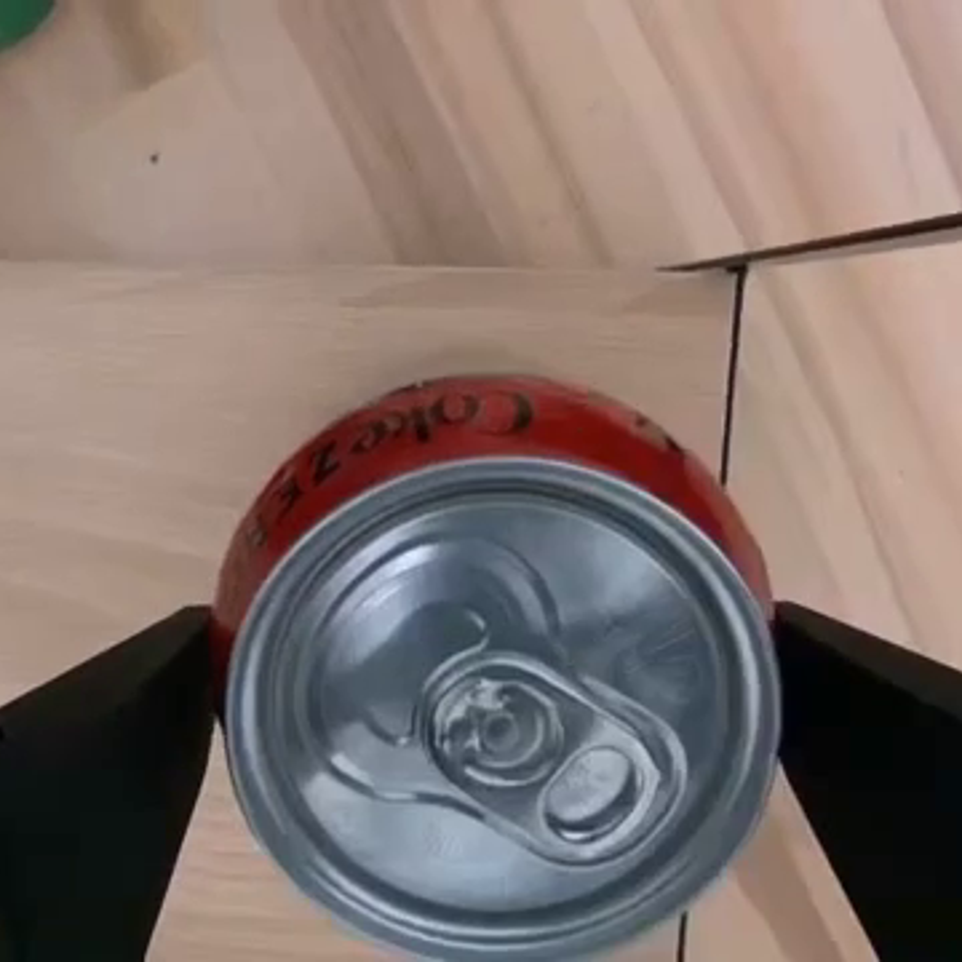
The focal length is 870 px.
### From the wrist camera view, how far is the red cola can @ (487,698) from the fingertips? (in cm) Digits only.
1.5

